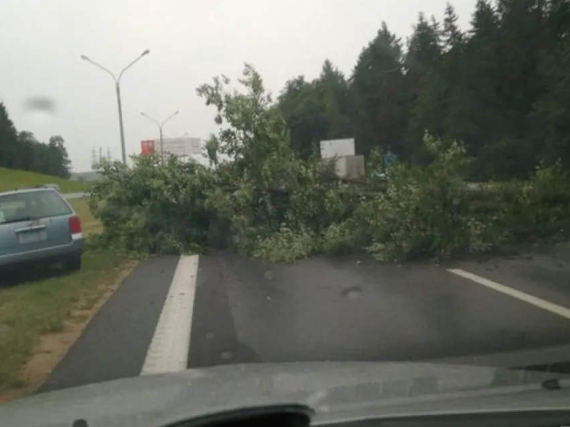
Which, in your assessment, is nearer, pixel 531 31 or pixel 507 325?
pixel 507 325

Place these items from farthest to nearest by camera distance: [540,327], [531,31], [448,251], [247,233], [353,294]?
[531,31], [247,233], [448,251], [353,294], [540,327]

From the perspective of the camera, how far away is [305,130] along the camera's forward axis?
1459 cm

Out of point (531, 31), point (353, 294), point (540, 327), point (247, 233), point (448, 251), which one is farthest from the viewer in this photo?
point (531, 31)

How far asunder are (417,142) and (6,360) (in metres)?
8.81

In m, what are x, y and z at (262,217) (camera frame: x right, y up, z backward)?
(-0.41, -0.07, -13.86)

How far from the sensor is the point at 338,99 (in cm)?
1653

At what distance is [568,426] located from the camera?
8.86 ft

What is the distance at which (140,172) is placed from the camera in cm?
1426

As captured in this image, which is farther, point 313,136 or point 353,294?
point 313,136

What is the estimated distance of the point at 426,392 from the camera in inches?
129

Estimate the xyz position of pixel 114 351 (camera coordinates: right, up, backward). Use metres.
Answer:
(-1.51, -1.22, -6.72)

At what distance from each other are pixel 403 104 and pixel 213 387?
13329mm

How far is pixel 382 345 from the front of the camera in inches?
262

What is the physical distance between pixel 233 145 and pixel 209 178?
2.43 ft

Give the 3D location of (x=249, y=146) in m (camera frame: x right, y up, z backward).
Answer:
(-0.65, 1.20, -13.86)

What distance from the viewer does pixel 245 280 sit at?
35.7ft

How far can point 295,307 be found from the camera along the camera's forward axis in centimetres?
857

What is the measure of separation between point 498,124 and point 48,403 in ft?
42.8

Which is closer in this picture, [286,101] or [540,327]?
[540,327]

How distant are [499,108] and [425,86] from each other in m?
1.52

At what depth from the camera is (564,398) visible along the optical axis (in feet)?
10.0

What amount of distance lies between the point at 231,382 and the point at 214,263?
9214mm
